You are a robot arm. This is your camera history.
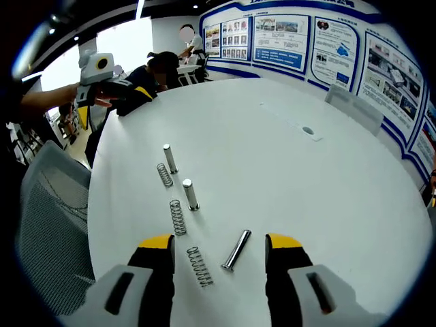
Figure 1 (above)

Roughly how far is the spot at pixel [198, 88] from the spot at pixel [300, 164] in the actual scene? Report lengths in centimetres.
roughly 63.3 cm

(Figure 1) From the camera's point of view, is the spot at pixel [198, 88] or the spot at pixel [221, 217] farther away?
the spot at pixel [198, 88]

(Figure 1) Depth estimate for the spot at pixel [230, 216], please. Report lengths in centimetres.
roughly 19.6 cm

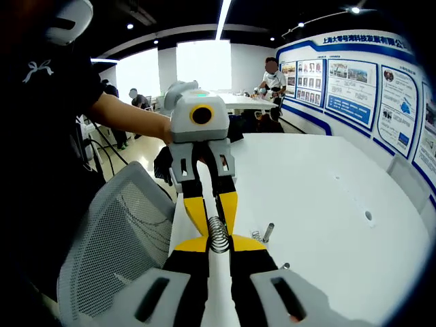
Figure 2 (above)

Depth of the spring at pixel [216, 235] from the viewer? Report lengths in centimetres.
roughly 12.2 cm

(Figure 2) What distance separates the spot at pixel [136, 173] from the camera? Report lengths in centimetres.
roughly 29.4 cm

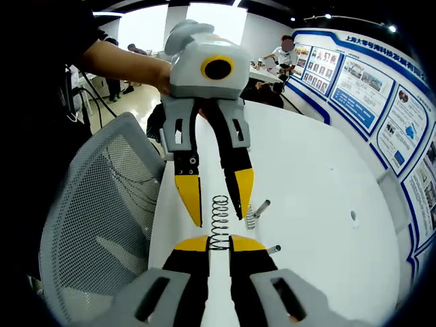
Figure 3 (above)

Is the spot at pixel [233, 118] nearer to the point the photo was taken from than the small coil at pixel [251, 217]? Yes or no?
yes

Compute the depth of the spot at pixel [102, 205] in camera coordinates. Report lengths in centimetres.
roughly 18.3 cm

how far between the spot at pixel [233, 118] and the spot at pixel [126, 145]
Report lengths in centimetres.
roughly 23.2 cm

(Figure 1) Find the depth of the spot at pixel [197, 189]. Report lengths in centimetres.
roughly 23.0 cm

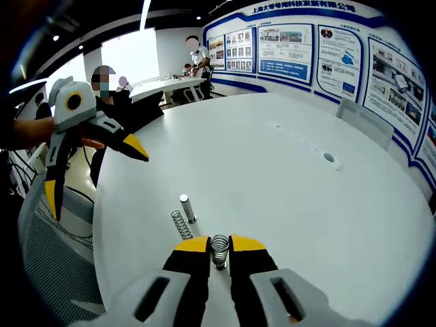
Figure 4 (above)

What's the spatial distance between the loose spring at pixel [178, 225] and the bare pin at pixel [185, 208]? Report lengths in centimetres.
roughly 4.3 cm

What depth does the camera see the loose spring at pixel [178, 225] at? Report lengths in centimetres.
roughly 20.4 cm

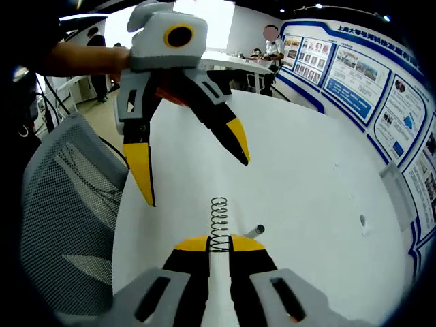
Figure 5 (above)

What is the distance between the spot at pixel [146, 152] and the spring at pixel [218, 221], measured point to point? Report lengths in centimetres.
roughly 16.0 cm

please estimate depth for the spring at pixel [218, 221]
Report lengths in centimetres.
roughly 21.6 cm

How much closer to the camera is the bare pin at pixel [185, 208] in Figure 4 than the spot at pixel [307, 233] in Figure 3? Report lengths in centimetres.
8.2 cm

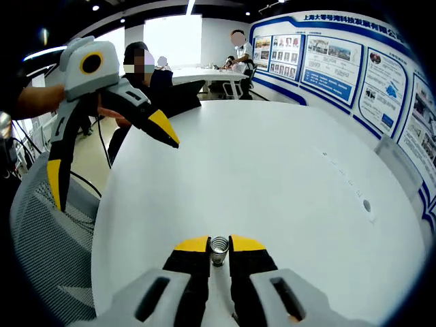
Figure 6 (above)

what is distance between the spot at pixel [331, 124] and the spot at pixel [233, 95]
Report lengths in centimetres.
roughly 166.5 cm

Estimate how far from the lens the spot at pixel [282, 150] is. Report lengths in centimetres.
roughly 35.3 cm

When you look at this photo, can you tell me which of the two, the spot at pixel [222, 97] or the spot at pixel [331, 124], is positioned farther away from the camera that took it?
the spot at pixel [222, 97]

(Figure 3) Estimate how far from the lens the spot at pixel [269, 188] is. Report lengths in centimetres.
roughly 34.5 cm

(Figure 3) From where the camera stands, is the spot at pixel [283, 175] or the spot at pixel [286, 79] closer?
the spot at pixel [283, 175]

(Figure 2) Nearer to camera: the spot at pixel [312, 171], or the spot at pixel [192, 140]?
the spot at pixel [192, 140]

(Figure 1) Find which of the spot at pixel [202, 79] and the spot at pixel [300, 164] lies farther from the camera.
the spot at pixel [202, 79]

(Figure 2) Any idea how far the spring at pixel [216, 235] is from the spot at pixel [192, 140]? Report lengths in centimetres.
roughly 12.3 cm

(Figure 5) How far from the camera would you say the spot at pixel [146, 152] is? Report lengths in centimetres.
roughly 9.8 cm

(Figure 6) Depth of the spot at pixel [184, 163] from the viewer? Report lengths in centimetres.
roughly 30.0 cm

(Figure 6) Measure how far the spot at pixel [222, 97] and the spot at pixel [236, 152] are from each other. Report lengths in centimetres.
roughly 234.4 cm

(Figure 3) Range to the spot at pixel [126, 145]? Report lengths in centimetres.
roughly 24.9 cm

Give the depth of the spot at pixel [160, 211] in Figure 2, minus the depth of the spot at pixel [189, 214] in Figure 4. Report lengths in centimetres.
14.3 cm

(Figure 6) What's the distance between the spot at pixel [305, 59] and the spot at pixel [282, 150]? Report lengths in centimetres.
roughly 270.6 cm

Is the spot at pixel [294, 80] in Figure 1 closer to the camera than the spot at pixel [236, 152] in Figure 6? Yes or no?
no

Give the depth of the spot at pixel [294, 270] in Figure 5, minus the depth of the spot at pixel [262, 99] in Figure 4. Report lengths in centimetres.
-61.4 cm

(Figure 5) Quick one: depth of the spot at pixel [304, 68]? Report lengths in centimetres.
roughly 219.8 cm

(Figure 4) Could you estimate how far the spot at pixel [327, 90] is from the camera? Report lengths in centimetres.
roughly 135.3 cm

